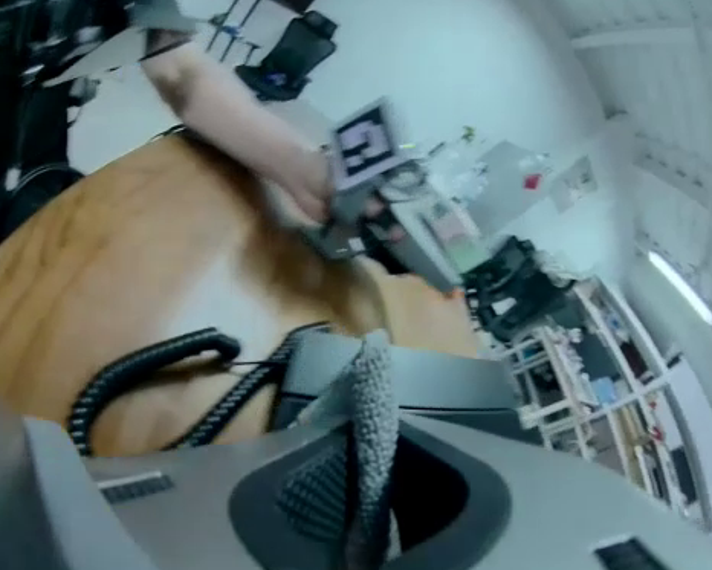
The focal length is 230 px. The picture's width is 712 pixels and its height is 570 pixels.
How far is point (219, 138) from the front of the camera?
219 mm

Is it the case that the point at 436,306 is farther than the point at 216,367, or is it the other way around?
the point at 436,306

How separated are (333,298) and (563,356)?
9.806 ft

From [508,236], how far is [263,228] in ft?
10.580

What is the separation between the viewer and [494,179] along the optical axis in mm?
1930

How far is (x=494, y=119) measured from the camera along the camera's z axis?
1.897 m

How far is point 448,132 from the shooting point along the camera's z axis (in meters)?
2.111

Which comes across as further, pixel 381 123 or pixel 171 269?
pixel 381 123

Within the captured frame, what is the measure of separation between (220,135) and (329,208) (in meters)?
0.152

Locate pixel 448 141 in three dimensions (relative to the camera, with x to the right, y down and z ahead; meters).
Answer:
(0.970, -1.577, 2.174)

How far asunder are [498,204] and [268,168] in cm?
252.4

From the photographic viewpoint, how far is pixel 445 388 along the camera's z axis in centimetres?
15.1

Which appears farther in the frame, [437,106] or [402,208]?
[437,106]

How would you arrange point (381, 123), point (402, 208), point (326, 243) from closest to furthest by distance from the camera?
point (381, 123) → point (402, 208) → point (326, 243)

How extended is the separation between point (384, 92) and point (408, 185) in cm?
258.4

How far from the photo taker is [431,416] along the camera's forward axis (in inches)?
5.29

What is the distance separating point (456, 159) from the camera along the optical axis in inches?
58.23

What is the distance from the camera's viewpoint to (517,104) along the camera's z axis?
1.719 meters

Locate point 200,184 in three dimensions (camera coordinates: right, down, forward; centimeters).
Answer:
(-15.6, -10.1, 20.2)

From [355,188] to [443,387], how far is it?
0.596 ft

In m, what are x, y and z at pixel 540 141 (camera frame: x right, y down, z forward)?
(1.984, -1.635, 1.875)

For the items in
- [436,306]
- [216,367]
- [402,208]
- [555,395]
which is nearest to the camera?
[216,367]

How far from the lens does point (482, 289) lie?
204.7 centimetres
